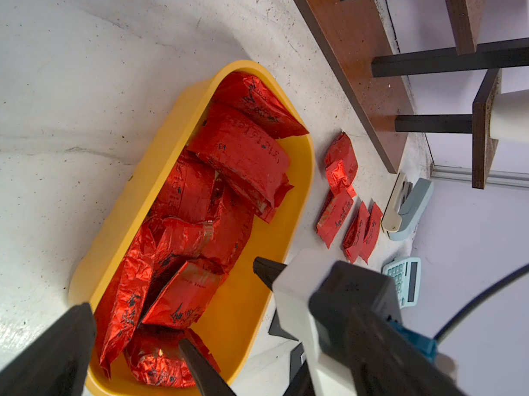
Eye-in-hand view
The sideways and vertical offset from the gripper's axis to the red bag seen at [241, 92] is 1cm to the right and 2cm up.
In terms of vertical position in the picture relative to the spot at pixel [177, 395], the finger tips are further up.
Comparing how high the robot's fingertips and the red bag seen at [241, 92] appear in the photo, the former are lower.
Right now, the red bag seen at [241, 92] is 18cm from the gripper tips.
